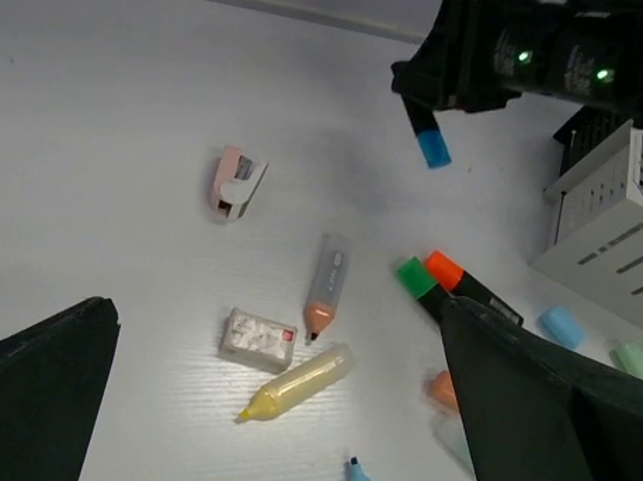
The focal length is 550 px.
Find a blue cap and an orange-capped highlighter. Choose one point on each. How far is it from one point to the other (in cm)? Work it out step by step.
Blue cap: pixel (433, 147), depth ~ 48.3 cm
Orange-capped highlighter: pixel (458, 282), depth ~ 49.7 cm
Difference across the image ~ 12.2 cm
Depth difference = 49.7 - 48.3 = 1.4 cm
Total distance = sqrt(difference across the image**2 + depth difference**2) = sqrt(12.2**2 + 1.4**2) = 12.3 cm
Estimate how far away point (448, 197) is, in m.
0.566
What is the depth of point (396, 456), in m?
0.413
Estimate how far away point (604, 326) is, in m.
0.546
